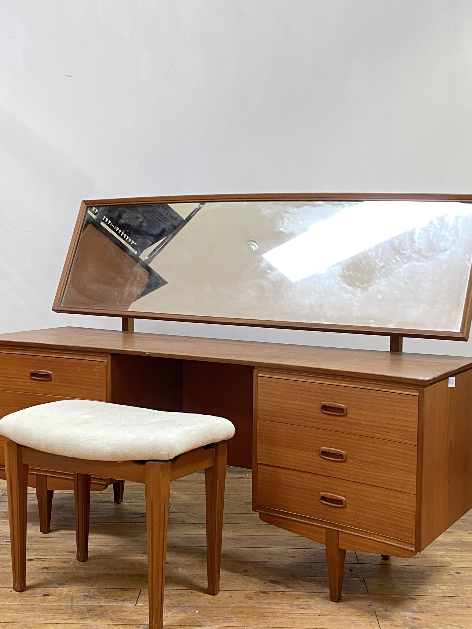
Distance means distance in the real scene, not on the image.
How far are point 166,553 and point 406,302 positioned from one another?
1.02m

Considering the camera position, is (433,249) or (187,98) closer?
(433,249)

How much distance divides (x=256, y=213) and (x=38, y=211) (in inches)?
47.6

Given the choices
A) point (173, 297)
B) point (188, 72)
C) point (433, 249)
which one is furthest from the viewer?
point (188, 72)

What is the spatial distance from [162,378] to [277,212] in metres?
0.71

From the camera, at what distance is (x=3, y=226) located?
10.3 feet

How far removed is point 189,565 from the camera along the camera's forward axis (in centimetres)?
205

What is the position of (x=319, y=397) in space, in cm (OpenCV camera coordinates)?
(22, 22, 179)

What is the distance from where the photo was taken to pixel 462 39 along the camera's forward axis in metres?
2.86

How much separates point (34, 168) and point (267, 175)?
1060 millimetres

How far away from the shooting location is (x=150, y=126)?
308 centimetres

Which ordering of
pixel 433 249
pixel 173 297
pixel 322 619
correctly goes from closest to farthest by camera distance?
pixel 322 619 → pixel 433 249 → pixel 173 297

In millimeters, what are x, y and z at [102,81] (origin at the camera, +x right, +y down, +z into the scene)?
(-599, -1044, 3091)

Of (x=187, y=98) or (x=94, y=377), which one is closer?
(x=94, y=377)

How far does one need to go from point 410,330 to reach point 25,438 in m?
1.14

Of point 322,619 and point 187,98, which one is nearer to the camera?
point 322,619

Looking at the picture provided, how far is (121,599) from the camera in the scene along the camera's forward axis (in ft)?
5.93

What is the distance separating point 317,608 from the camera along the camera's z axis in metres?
1.78

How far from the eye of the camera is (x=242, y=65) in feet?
9.88

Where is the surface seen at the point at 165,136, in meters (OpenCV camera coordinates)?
(-0.32, -0.79, 3.07)

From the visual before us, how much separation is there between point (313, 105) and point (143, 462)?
1917mm

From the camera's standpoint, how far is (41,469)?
2218 mm

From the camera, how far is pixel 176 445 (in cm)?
158
